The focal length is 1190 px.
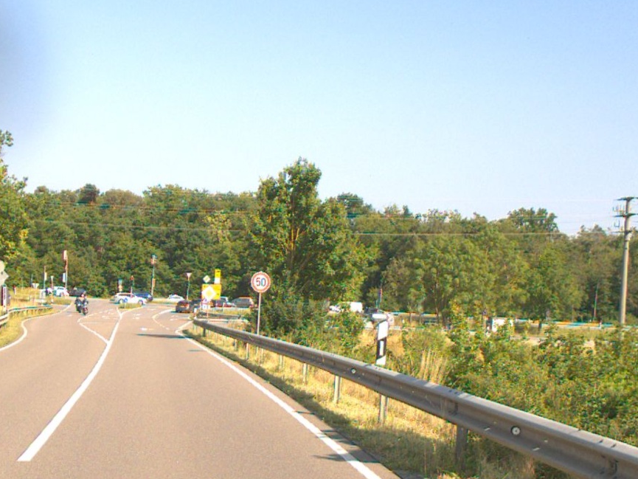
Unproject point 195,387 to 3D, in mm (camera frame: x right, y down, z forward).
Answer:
(-2233, 2561, 21498)

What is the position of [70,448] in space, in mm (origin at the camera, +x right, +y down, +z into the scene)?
(-2549, 2046, 12012)

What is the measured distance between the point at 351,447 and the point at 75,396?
6963 millimetres

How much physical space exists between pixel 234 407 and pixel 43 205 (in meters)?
36.5

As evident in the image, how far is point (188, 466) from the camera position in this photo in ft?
36.1

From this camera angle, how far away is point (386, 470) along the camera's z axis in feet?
36.2

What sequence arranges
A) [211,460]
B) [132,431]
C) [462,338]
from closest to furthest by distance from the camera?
[211,460] → [132,431] → [462,338]

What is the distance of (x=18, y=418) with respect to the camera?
15009mm

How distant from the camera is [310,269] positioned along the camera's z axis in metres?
50.1

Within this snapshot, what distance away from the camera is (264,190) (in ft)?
163

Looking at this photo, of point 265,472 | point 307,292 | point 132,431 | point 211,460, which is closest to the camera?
point 265,472

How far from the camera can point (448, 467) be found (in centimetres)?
1131

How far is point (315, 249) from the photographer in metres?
48.4

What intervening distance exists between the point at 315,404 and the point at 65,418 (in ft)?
14.1

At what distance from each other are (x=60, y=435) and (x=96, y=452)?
1.69 meters

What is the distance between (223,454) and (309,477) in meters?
1.69

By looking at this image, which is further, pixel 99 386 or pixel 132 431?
pixel 99 386

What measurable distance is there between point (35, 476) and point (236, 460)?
2.24 meters

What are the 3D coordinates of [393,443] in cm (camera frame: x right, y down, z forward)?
(80, 209, 1282)

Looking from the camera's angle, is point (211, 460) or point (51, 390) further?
point (51, 390)

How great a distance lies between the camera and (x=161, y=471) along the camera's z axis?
34.8 feet

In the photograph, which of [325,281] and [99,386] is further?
[325,281]

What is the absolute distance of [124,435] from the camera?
1337 cm
